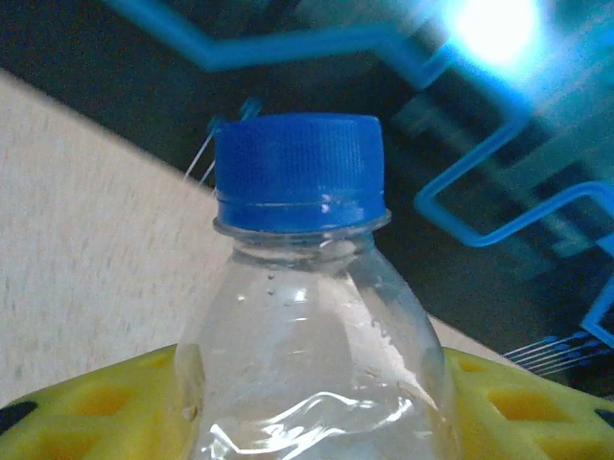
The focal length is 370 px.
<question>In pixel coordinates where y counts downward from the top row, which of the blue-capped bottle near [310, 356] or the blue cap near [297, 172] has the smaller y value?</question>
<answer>The blue cap</answer>
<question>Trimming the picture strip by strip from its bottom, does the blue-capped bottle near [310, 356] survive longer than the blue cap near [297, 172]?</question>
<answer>No</answer>
